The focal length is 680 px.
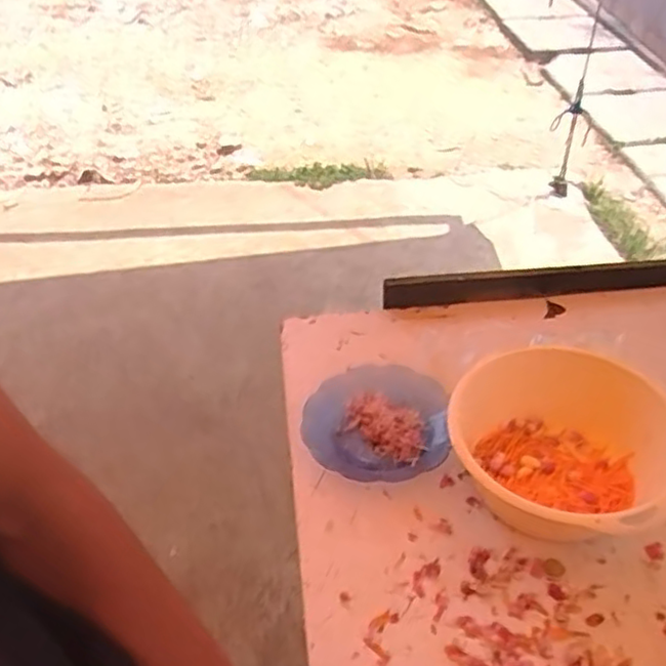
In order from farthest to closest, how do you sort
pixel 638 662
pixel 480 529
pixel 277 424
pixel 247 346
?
pixel 247 346, pixel 277 424, pixel 480 529, pixel 638 662

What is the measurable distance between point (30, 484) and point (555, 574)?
520 millimetres

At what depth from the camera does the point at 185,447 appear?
1.877 m

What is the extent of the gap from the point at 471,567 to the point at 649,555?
7.49 inches

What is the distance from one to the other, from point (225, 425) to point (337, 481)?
119.7cm

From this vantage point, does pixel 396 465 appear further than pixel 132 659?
Yes

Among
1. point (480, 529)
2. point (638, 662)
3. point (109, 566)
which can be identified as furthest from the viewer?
point (480, 529)

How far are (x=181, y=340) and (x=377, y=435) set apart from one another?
1.489 meters

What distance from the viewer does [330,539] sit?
0.709m

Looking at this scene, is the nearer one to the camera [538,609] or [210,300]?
[538,609]

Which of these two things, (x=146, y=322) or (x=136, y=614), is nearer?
(x=136, y=614)

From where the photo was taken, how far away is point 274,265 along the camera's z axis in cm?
252.8

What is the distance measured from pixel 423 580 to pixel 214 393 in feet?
4.701

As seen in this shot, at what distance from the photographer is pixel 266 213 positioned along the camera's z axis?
281.7 centimetres

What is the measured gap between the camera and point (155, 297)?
2.361 metres

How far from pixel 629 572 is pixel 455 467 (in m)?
0.216

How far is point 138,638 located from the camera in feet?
1.204

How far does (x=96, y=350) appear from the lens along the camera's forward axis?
2.171m

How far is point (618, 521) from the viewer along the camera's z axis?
23.51 inches

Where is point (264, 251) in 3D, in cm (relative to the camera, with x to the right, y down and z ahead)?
(-24.9, -29.0, 260.9)

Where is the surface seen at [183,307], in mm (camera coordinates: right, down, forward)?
(-491, -73, 2321)

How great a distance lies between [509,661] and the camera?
23.27 inches

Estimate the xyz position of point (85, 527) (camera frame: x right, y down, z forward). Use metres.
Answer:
(-0.130, 0.103, 0.357)
